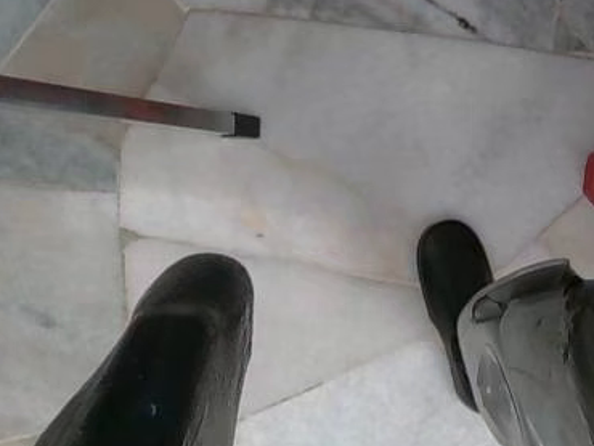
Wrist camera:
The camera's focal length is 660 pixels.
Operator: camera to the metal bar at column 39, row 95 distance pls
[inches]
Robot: approx. 19.2 inches
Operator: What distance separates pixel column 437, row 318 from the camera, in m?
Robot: approx. 0.624 metres
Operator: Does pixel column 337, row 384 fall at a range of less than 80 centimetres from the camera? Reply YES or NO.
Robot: YES
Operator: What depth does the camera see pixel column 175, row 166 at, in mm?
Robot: approx. 671 millimetres
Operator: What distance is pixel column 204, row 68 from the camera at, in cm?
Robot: approx. 66.3 centimetres
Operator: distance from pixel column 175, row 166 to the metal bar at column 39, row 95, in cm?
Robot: approx. 19.8 centimetres
